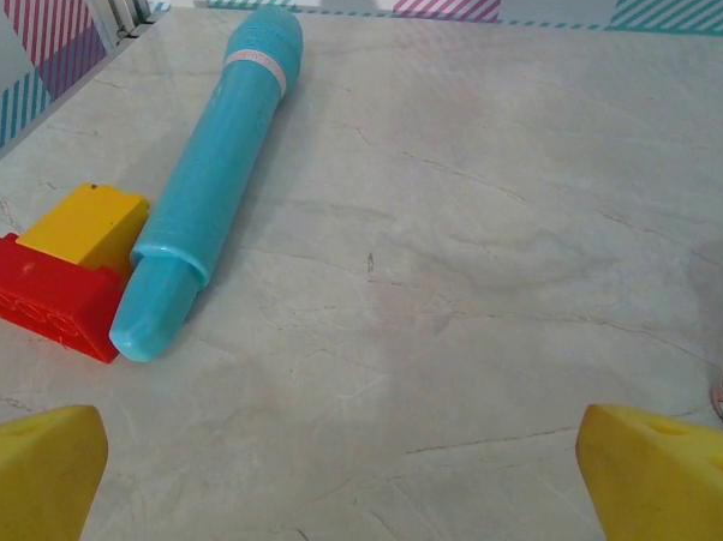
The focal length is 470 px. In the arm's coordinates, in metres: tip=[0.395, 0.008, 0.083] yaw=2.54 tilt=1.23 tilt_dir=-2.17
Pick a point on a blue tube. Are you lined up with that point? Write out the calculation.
Blue tube: at (213, 194)
Going straight down, the gripper lands at: (342, 525)
Gap right in the image ≈ -0.052 m
Gap up in the image ≈ 0.118 m
Image right, in the arm's axes = (cos(yaw), sin(yaw)) = (cos(2.54), sin(2.54)) = (-0.824, 0.566)
Image up, in the arm's axes = (-sin(yaw), cos(yaw)) = (-0.566, -0.824)
Move = gap right · image right + gap up · image up = -0.052 · (-0.824, 0.566) + 0.118 · (-0.566, -0.824) = (-0.024, -0.127) m
New position = tip + move = (0.395, 0.008) + (-0.024, -0.127) = (0.371, -0.119) m
Distance to move = √((-0.024)² + (-0.127)²) = 0.129 m
Lined up (within 0.02 m)? 0.129 ≥ 0.02, so no
